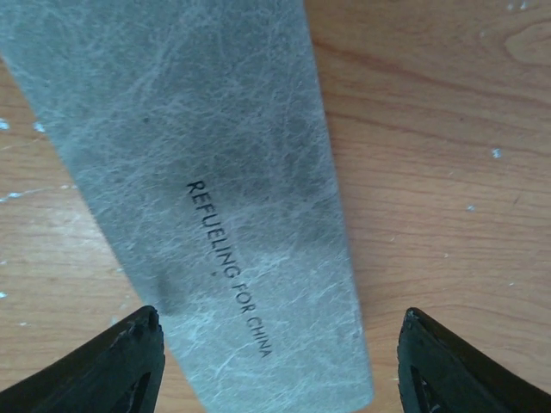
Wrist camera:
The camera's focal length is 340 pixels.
pixel (438,15) distance from viewpoint - 10 centimetres
pixel (373,144) vs the case at (216,172) farther - pixel (373,144)
further back: pixel (292,95) or pixel (56,165) - pixel (56,165)
measured depth of pixel (434,278) - 15 centimetres
depth at pixel (188,230) - 9 centimetres
pixel (201,377) distance from lens - 12 centimetres
